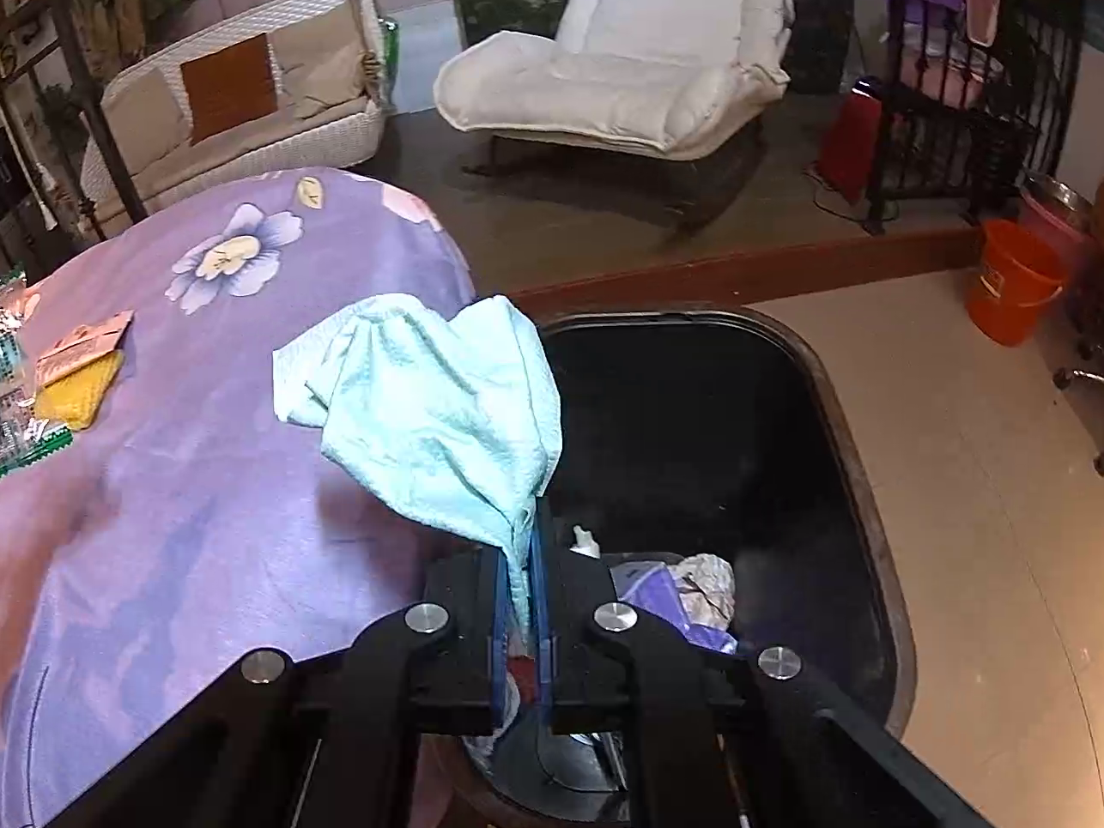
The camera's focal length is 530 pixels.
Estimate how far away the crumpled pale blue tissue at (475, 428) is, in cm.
12.1
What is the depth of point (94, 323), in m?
0.388
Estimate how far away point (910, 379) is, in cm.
96.5
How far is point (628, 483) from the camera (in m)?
0.424
